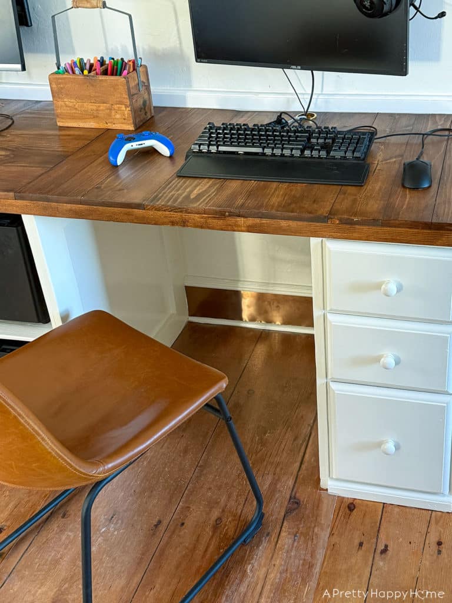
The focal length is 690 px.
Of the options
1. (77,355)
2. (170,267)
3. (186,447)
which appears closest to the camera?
(77,355)

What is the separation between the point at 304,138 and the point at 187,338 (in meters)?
0.93

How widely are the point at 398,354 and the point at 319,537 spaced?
481mm

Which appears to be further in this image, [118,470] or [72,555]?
[72,555]

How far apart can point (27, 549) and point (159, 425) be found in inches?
23.6

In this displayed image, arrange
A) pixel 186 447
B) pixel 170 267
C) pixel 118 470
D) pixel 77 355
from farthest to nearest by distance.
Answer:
pixel 170 267
pixel 186 447
pixel 77 355
pixel 118 470

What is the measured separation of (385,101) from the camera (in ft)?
5.66

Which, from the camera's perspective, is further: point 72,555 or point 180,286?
point 180,286

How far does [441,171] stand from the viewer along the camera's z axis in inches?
54.9

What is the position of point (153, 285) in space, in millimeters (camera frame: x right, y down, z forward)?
(-221, -50, 2102)

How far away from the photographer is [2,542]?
1586mm

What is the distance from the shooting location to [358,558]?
1503 mm

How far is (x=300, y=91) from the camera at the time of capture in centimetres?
179

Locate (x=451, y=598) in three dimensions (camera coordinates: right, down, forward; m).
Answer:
(0.46, 0.61, 1.40)

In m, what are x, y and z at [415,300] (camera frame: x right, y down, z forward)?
(0.36, 0.00, 1.31)

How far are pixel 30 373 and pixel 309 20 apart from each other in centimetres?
97

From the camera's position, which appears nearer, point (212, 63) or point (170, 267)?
point (212, 63)

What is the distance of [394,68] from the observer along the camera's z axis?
1.48m

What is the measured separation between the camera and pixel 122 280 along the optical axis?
192 centimetres

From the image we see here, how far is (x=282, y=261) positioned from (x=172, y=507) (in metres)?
0.82

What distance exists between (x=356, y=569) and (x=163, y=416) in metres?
0.58

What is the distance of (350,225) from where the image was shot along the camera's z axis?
1.25 m

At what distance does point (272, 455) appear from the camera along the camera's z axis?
1786 mm
